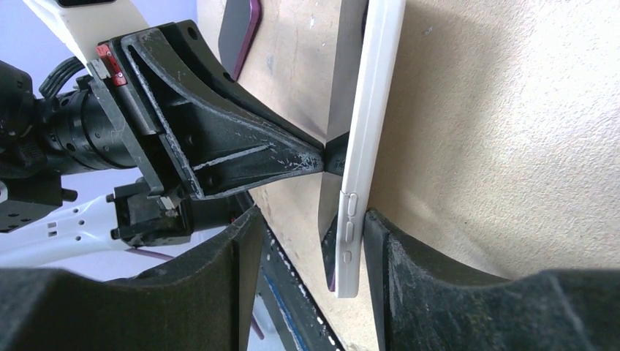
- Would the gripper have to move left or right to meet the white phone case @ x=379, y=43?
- right
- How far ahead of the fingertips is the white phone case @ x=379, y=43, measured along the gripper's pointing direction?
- 0.02 meters
